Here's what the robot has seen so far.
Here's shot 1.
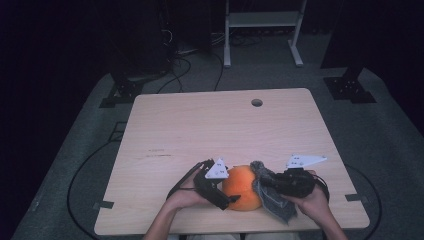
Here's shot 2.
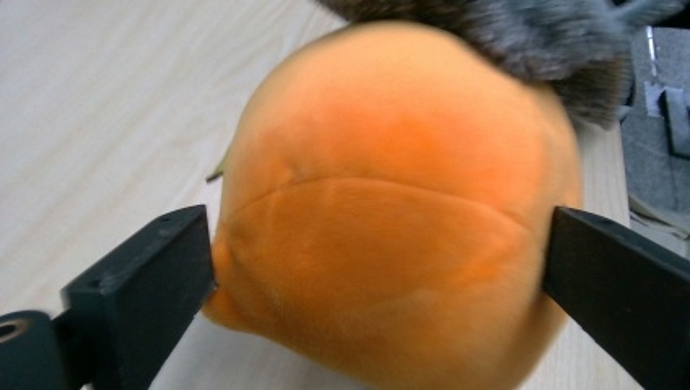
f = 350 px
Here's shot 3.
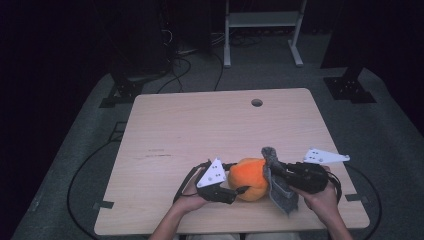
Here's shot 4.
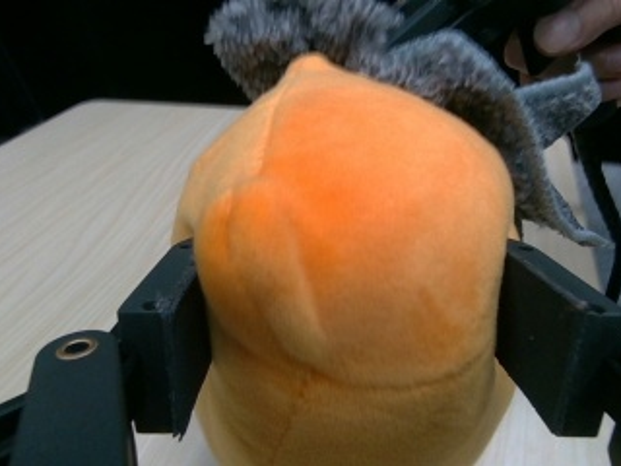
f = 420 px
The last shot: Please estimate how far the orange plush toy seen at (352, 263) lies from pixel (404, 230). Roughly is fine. Straight line: 1 cm.
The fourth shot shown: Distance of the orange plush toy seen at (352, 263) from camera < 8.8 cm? yep
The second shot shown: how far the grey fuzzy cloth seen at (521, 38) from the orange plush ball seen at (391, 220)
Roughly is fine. Around 7 cm.
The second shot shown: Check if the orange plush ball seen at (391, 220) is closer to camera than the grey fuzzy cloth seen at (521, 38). yep
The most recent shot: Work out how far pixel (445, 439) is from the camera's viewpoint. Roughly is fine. Looks like 8 cm.
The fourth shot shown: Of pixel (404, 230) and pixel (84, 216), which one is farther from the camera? Looks like pixel (84, 216).
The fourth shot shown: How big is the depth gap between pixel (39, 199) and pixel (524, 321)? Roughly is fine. About 31 cm further away.
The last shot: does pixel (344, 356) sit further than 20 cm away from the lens nope
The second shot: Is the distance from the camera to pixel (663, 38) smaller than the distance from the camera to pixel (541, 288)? nope
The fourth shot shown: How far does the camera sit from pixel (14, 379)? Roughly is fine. 23 cm from the camera.
